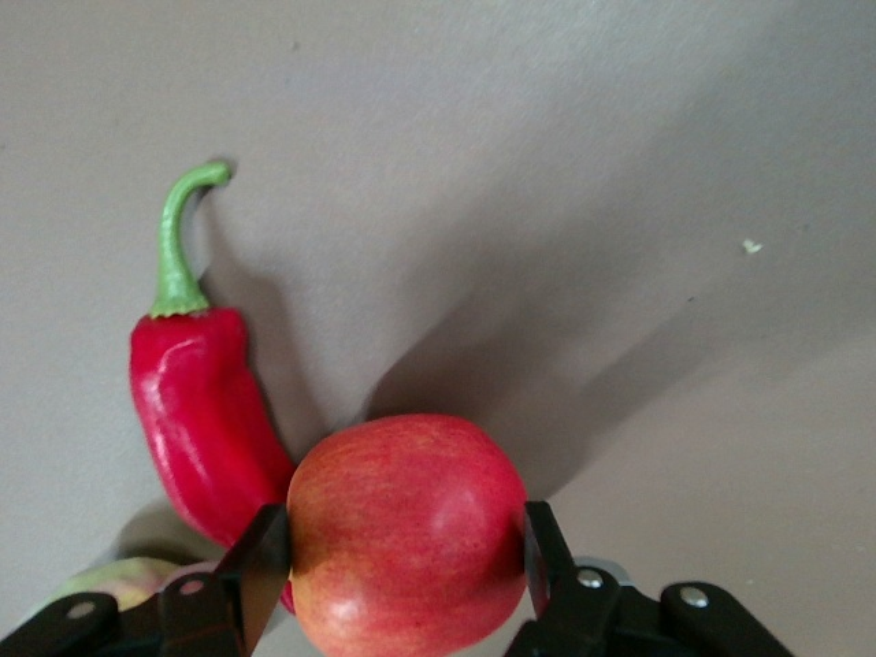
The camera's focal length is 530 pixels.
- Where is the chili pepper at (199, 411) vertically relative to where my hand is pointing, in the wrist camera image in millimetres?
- 35 mm up
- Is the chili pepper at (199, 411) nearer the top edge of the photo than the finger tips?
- Yes
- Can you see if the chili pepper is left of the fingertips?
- Yes
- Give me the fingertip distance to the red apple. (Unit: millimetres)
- 27 mm
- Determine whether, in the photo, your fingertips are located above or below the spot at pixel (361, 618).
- Above
